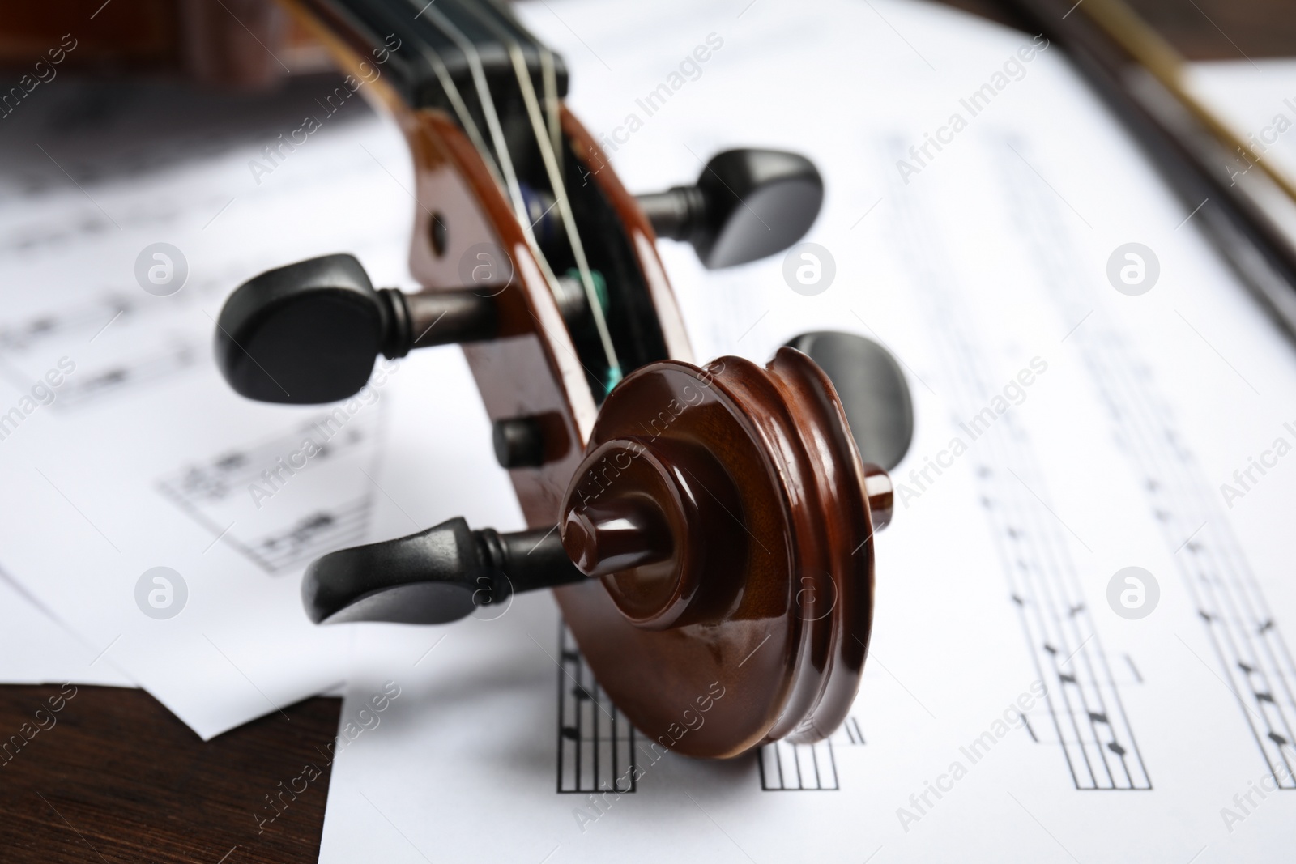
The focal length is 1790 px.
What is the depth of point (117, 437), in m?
0.304
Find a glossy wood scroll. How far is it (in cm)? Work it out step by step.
Location: (722, 555)
Edge pixels: (718, 360), (730, 753)
Size in pixels = √((730 - 718)² + (753 - 360)²) = 393 px
Real size ≈ 4.9 cm
Distance from the camera = focal length · real size / size in pixels = 1790 · 4.9 / 393 = 22.3 cm
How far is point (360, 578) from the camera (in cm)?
23.0
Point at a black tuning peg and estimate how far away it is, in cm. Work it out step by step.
Location: (434, 576)
Edge pixels: (302, 593), (567, 555)
Size in pixels = √((567 - 302)² + (593 - 555)²) = 268 px
Real size ≈ 3.5 cm
Distance from the camera = focal length · real size / size in pixels = 1790 · 3.5 / 268 = 23.4 cm
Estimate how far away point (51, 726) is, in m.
0.248
